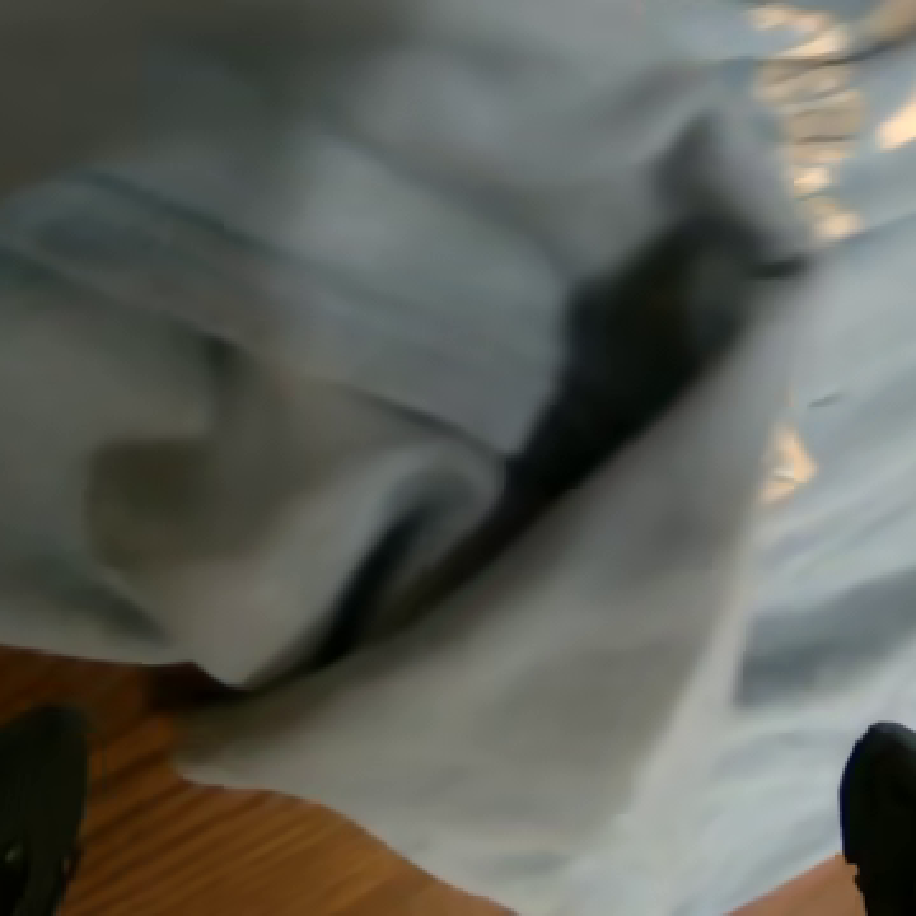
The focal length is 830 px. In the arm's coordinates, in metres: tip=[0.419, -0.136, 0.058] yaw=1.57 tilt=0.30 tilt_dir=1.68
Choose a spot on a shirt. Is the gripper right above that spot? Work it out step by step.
Shirt: at (494, 561)
Going straight down, the gripper lands at: (368, 512)
Gap right in the picture ≈ 0.025 m
Gap up in the picture ≈ -0.015 m
Picture right, in the arm's axes = (cos(yaw), sin(yaw)) = (cos(1.57), sin(1.57)) = (0.001, 1.000)
Picture up, in the arm's axes = (-sin(yaw), cos(yaw)) = (-1.000, 0.001)
Move = gap right × picture right + gap up × picture up = 0.025 × (0.001, 1.000) + (-0.015) × (-1.000, 0.001) = (0.015, 0.025) m
Goal = tip + move = (0.419, -0.136) + (0.015, 0.025) = (0.434, -0.111) m
Length of the move = √(0.015² + 0.025²) = 0.029 m
Lined up (within 0.02 m)? 0.029 ≥ 0.02, so no
